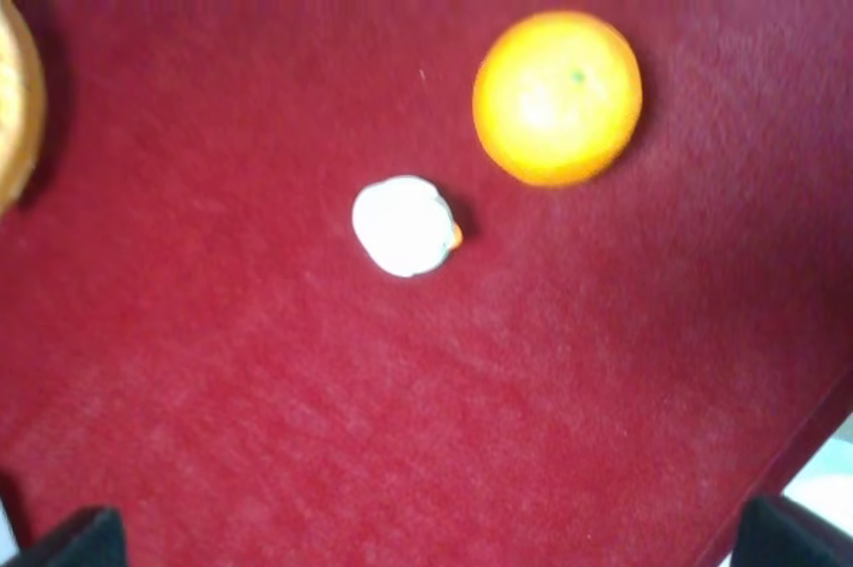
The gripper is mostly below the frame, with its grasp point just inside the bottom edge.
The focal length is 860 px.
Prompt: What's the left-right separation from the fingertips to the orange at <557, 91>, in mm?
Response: Right: 63 millimeters

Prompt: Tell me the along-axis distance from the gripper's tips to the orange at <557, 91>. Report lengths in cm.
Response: 28.1 centimeters

